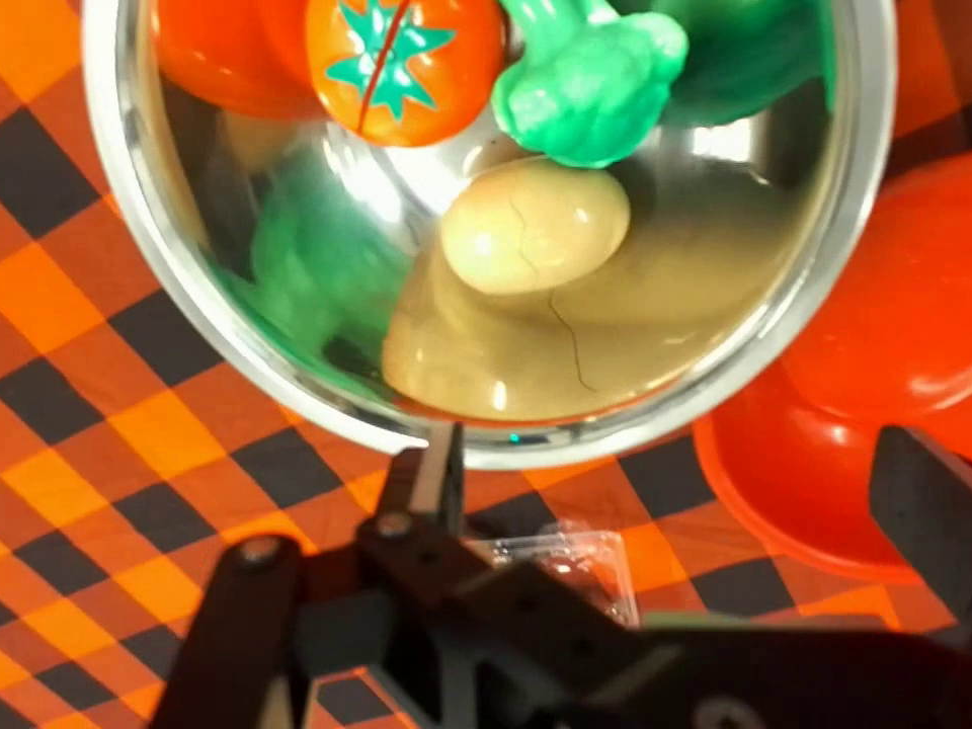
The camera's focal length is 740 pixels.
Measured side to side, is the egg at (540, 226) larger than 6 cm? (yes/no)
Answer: No
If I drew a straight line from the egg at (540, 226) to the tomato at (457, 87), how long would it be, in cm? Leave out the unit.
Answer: 4.8
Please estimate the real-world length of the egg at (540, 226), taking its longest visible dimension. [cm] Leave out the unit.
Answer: 6.4
